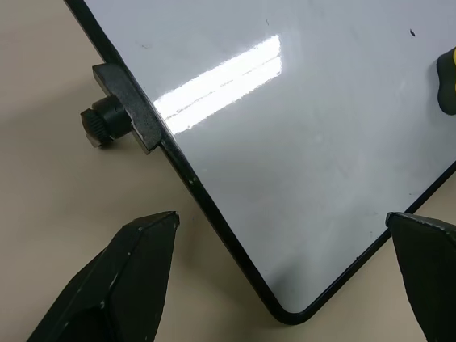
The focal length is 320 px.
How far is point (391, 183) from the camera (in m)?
0.151
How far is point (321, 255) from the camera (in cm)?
13.2
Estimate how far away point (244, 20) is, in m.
0.121
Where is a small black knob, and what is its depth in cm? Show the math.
Location: (106, 121)
Edge pixels: (86, 131), (124, 110)
Size in the image = sqrt((124 - 86)**2 + (131 - 110)**2) = 43 px
Real size ~ 1.3 cm
Distance = focal length * real size / size in the image = 320 * 1.3 / 43 = 9.7 cm
